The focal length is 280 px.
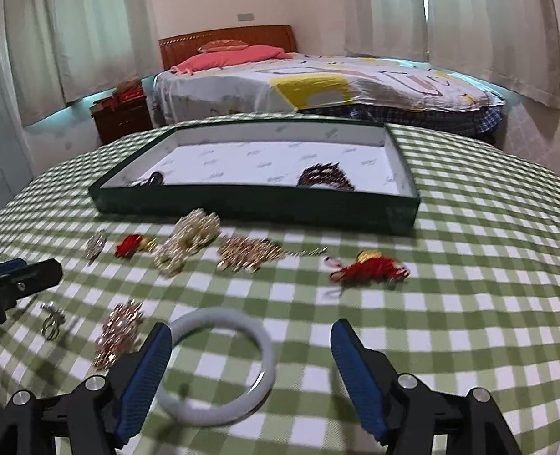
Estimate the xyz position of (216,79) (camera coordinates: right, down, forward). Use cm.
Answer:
(-20.0, -51.4, 84.3)

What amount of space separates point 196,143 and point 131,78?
2.213m

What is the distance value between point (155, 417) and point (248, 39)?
9.779 feet

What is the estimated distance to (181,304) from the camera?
166 millimetres

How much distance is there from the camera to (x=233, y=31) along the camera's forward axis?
220.1 cm

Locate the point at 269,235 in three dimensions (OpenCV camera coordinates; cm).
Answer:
(-0.8, 0.6, 22.2)

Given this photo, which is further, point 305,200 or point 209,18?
point 209,18

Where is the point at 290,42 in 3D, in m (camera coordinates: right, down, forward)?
(0.170, -2.000, 2.518)

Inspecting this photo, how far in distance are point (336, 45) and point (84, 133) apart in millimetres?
2399

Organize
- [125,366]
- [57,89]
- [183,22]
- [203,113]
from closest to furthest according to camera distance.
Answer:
[125,366] → [203,113] → [57,89] → [183,22]

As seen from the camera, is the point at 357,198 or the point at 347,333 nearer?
the point at 347,333

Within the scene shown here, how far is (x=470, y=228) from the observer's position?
21.6 cm

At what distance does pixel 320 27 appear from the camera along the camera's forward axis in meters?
2.145

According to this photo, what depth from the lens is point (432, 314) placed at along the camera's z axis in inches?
5.86

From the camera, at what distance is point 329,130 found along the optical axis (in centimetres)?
37.8

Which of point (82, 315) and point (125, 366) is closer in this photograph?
point (125, 366)

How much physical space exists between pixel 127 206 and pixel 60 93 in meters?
2.387

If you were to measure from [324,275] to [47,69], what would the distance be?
2651 mm

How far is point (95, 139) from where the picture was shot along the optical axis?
2056mm

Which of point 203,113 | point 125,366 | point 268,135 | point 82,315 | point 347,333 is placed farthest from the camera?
point 203,113

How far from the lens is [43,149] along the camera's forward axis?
1790mm

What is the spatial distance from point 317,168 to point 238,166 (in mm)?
102

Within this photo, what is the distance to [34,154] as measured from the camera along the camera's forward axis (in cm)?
175.8
